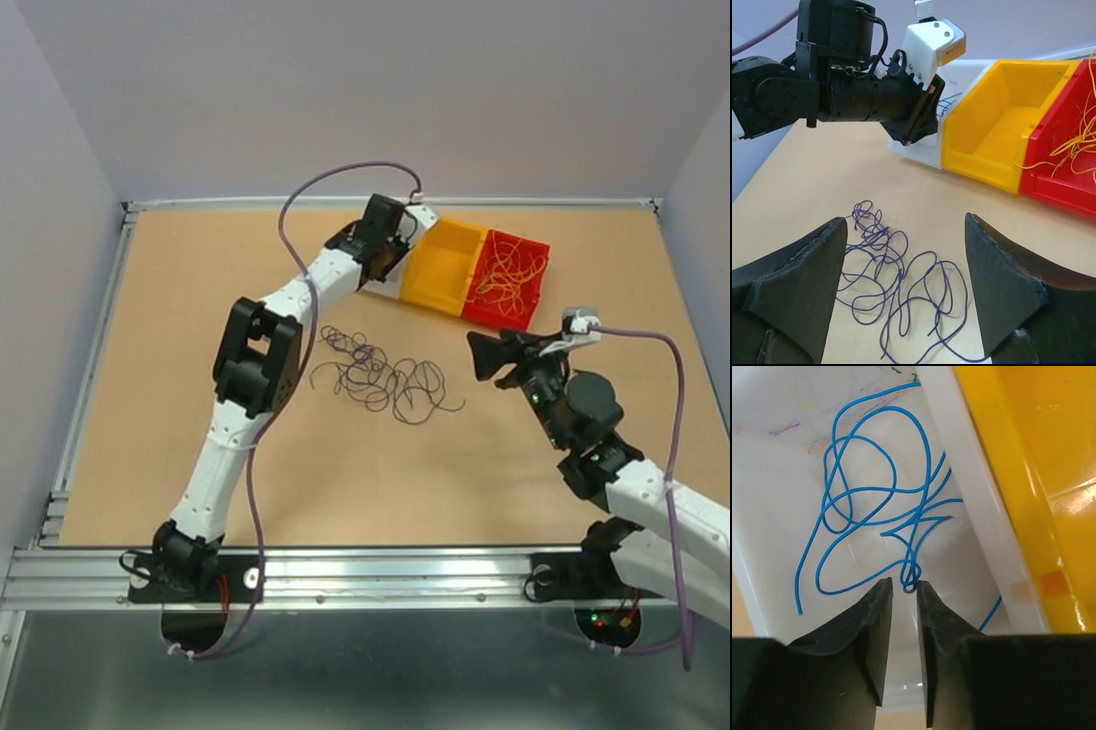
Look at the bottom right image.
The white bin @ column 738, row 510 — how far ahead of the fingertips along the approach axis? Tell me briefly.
Roughly 19 mm ahead of the tips.
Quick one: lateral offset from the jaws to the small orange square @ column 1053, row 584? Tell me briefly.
44 mm to the right, approximately.
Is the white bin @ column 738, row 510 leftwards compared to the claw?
Yes
